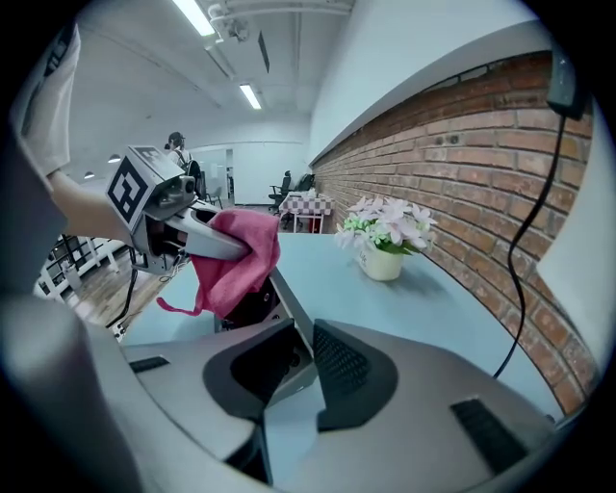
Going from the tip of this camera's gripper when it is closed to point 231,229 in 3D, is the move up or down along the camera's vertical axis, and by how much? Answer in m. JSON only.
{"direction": "up", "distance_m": 0.071}

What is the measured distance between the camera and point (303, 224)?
9.578ft

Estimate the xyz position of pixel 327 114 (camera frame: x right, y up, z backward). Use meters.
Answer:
(0.246, 1.622, -1.433)

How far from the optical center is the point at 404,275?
1.156ft

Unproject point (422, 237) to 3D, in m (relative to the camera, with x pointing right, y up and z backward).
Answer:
(0.241, 0.014, -0.259)

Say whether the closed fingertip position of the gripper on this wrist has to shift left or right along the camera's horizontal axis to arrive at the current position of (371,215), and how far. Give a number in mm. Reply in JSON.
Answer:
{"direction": "right", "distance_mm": 144}

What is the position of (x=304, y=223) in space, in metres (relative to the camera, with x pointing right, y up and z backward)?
(-0.069, 0.420, -2.950)

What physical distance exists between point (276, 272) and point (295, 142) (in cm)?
440.8

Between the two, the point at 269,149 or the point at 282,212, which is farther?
the point at 269,149

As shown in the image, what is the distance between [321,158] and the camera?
2556 mm

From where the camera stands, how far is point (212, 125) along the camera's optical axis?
3109 mm

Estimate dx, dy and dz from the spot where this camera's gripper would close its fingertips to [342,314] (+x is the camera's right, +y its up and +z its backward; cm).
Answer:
(6.9, -7.4, -13.6)

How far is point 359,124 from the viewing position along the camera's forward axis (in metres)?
0.821

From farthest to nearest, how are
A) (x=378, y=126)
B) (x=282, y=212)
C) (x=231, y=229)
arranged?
(x=282, y=212) → (x=378, y=126) → (x=231, y=229)

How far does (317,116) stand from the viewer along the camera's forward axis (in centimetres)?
221.1

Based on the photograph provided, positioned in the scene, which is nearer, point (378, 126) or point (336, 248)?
point (336, 248)

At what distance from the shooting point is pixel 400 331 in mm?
203

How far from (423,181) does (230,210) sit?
26.14 inches

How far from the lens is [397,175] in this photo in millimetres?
618

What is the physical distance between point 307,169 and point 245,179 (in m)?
1.856

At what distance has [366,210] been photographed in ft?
1.032

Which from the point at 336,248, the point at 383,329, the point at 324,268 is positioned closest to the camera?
the point at 383,329

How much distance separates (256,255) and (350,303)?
20.6 cm

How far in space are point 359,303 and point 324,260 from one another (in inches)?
6.75

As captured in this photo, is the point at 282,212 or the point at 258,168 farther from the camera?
the point at 258,168

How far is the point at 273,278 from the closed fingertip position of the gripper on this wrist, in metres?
0.061

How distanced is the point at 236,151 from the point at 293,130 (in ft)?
5.725
